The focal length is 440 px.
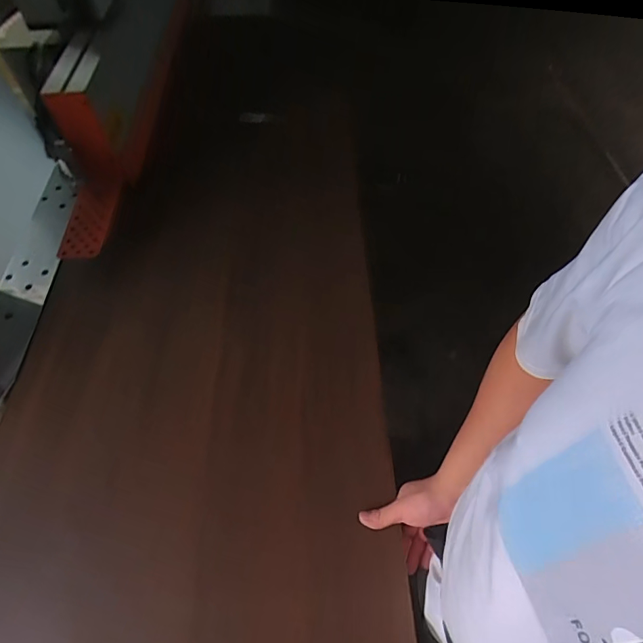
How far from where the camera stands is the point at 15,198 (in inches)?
42.34

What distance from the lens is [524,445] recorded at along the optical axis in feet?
0.942

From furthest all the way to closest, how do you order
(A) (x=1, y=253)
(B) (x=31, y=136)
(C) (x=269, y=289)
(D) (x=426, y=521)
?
(A) (x=1, y=253), (B) (x=31, y=136), (C) (x=269, y=289), (D) (x=426, y=521)

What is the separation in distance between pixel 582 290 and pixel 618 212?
0.055m

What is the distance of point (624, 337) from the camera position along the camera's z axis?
0.797ft

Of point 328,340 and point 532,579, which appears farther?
point 328,340

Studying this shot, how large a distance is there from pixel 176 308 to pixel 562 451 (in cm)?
72.1

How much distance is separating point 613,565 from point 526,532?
0.055m

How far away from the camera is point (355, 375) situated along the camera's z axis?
2.131 feet

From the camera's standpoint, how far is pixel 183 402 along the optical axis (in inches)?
31.77

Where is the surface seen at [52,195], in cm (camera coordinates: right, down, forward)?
(-55.9, -26.1, 91.1)

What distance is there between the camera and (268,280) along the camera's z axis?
0.817 m

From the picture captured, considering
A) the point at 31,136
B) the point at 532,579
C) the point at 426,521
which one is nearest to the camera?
the point at 532,579

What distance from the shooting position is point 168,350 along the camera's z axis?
82.9 centimetres

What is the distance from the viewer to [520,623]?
282 millimetres

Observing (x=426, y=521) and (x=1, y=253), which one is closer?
(x=426, y=521)

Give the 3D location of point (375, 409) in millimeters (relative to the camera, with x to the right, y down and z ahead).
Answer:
(82, 131, 657)

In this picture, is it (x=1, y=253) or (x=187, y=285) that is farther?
(x=1, y=253)

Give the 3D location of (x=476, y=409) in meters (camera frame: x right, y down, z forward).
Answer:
(0.189, 0.107, 0.533)

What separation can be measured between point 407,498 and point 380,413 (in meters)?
0.137

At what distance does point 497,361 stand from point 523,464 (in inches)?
9.66

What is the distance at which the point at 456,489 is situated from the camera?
1.722 ft

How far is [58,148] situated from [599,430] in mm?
922
